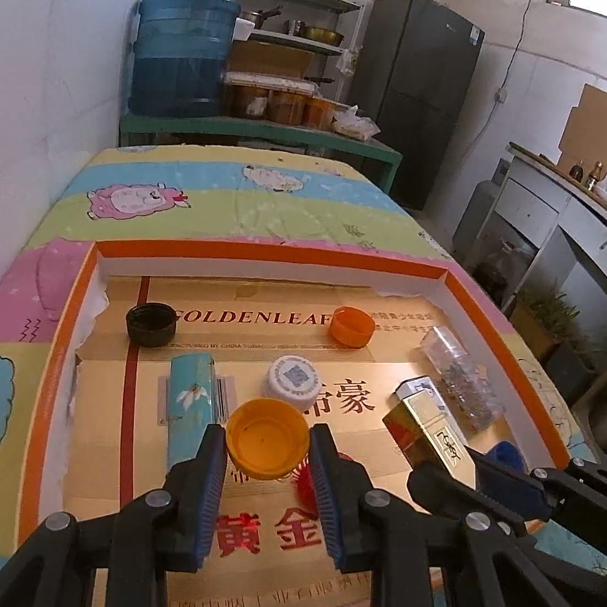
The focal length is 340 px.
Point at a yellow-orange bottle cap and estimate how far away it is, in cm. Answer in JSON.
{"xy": [268, 438], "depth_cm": 12.2}
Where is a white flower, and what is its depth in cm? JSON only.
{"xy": [192, 397], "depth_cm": 15.5}
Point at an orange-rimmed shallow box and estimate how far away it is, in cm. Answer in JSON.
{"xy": [273, 252], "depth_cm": 24.1}
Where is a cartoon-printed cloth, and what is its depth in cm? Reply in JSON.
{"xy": [229, 204], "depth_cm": 35.5}
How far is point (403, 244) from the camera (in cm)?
37.8
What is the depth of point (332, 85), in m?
1.527
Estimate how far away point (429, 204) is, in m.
2.064
